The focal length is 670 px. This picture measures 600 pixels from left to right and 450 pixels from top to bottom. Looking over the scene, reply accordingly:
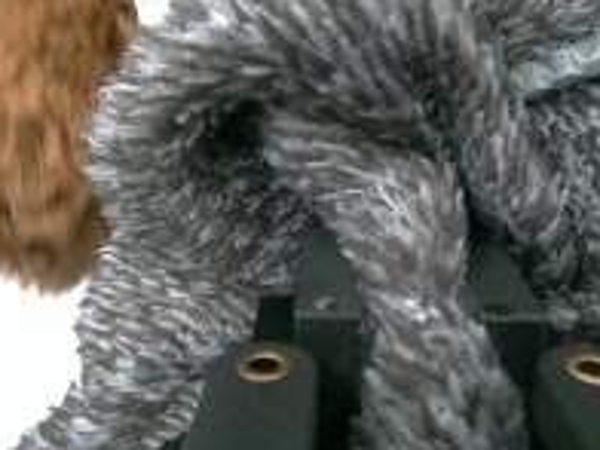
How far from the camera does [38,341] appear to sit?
0.206 m

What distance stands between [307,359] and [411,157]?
32 millimetres

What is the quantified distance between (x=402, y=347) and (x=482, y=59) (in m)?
0.040

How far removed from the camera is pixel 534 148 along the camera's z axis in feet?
0.304

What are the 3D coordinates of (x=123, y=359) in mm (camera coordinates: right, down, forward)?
(-25, 19, 97)

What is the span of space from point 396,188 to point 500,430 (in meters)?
0.032

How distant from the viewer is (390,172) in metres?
0.086

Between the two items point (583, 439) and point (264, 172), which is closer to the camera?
point (583, 439)

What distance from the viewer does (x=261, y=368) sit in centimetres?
7.3

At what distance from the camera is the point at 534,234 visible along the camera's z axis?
0.095 meters

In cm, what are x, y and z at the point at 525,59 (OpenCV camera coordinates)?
(3.3, -2.4, 9.5)

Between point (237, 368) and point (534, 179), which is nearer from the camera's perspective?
point (237, 368)

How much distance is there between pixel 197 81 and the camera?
8.9cm

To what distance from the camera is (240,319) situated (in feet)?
0.316

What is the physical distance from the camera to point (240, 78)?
0.088 m

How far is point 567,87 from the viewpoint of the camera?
97 mm

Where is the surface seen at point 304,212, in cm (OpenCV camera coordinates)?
(0.1, -0.2, 9.9)

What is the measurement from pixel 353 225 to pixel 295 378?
2.4 cm

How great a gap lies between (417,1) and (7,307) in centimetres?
17.7
